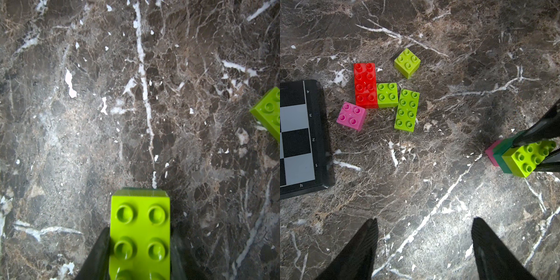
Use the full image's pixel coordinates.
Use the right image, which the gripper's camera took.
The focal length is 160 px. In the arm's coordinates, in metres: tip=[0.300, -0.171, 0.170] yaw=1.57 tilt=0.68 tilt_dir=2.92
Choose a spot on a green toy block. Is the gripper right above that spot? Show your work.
Green toy block: at (519, 157)
Where the gripper would land: (405, 190)
Error right in the picture ≈ 0.137 m
Error up in the picture ≈ 0.044 m
Picture right, in the arm's axes = (cos(yaw), sin(yaw)) = (cos(1.57), sin(1.57)) = (0.001, 1.000)
Picture up, in the arm's axes = (-sin(yaw), cos(yaw)) = (-1.000, 0.001)
Move = error right × picture right + error up × picture up = 0.137 × (0.001, 1.000) + 0.044 × (-1.000, 0.001) = (-0.044, 0.137) m
Target = tip + move = (0.300, -0.171) + (-0.044, 0.137) = (0.256, -0.034) m
Length of the move = √((-0.044)² + 0.137²) = 0.144 m
Lined up (within 0.02 m)? 0.144 ≥ 0.02, so no
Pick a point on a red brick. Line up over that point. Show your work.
Red brick: at (365, 85)
Where the gripper would land: (405, 190)
Error right in the picture ≈ -0.064 m
Error up in the picture ≈ 0.151 m
Picture right, in the arm's axes = (cos(yaw), sin(yaw)) = (cos(1.57), sin(1.57)) = (0.001, 1.000)
Picture up, in the arm's axes = (-sin(yaw), cos(yaw)) = (-1.000, 0.001)
Move = error right × picture right + error up × picture up = -0.064 × (0.001, 1.000) + 0.151 × (-1.000, 0.001) = (-0.151, -0.064) m
Target = tip + move = (0.300, -0.171) + (-0.151, -0.064) = (0.149, -0.235) m
Length of the move = √((-0.151)² + (-0.064)²) = 0.164 m
Lined up before moving (within 0.02 m)? 0.164 ≥ 0.02, so no
